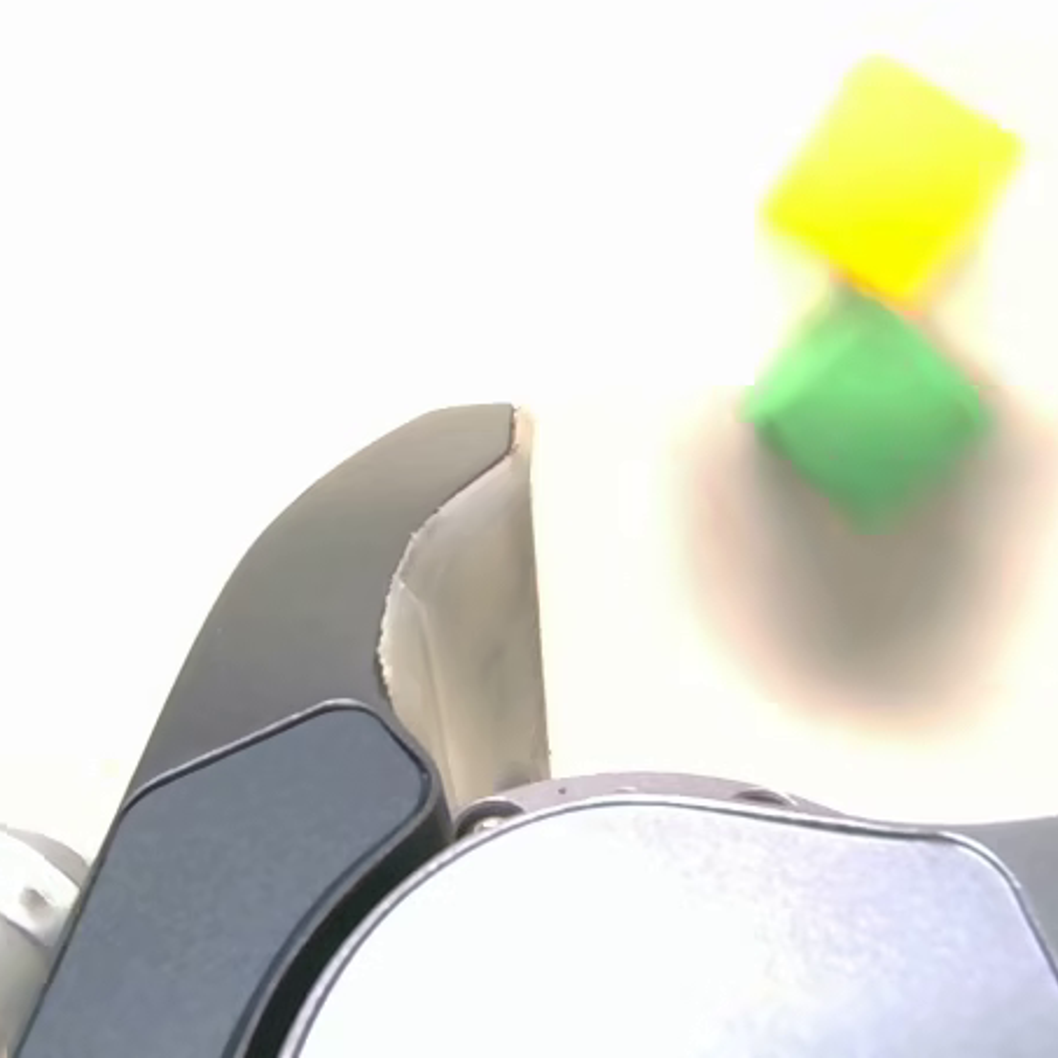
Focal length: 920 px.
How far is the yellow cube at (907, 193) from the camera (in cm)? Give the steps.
Actual size ≈ 3.9 cm
Edges: (817, 132), (970, 235)
Size in pixels = sqrt((970 - 817)^2 + (235 - 132)^2) = 184 px
Depth = focal length * actual size / size in pixels = 920 * 3.9 / 184 = 19.5 cm
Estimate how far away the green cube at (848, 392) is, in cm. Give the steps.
Actual size ≈ 5.0 cm
Edges: (792, 342), (942, 475)
Size in pixels = sqrt((942 - 792)^2 + (475 - 342)^2) = 200 px
Depth = focal length * actual size / size in pixels = 920 * 5.0 / 200 = 23.0 cm
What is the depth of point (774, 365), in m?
0.24
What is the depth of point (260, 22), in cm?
23.7
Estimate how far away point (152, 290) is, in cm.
27.0
